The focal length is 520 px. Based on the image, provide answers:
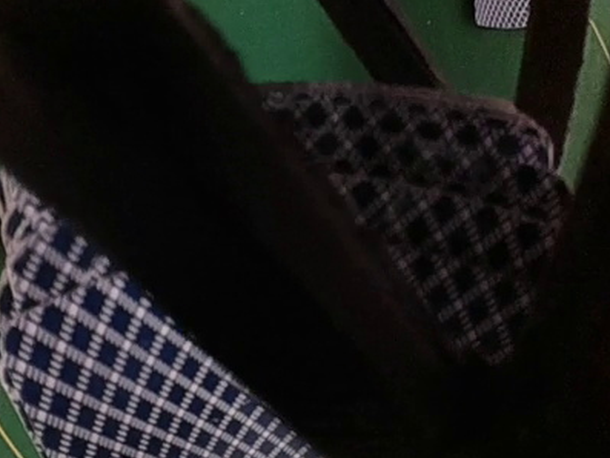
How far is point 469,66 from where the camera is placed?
255 mm

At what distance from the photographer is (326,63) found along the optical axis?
0.229m

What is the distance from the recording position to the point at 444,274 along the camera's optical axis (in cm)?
5.1

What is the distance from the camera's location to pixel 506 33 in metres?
0.260

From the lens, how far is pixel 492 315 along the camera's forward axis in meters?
0.053

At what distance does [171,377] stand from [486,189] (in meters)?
0.036

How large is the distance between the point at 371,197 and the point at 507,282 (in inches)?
0.66

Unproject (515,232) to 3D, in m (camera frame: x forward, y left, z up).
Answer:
(0.049, -0.021, 0.000)

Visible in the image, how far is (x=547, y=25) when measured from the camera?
0.238 feet

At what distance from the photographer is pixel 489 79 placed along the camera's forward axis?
26.1 centimetres

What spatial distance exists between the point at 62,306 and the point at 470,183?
0.130 feet

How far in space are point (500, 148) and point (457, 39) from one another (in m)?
0.228

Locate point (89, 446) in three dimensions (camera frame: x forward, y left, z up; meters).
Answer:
(0.047, 0.021, -0.022)

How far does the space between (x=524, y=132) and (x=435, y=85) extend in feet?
0.130

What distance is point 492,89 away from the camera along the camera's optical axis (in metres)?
0.263

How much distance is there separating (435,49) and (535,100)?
0.606ft

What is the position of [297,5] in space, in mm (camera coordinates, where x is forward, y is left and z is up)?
(218, 3, 99)

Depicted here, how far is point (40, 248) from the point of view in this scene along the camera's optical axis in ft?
0.138
